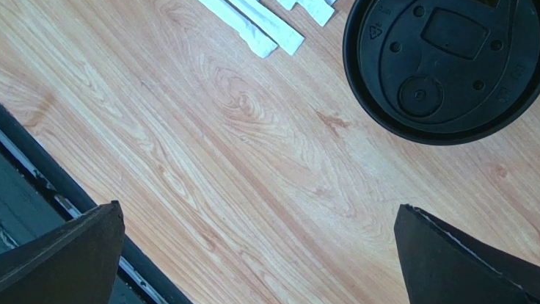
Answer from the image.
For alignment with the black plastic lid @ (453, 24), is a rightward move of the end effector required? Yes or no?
yes
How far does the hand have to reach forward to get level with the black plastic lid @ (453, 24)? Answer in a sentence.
The fingertips would draw even with the black plastic lid @ (453, 24) after a forward move of 8.7 centimetres.
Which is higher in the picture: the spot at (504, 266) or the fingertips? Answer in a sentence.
The fingertips are higher in the picture.
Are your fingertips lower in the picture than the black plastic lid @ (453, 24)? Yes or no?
Yes.
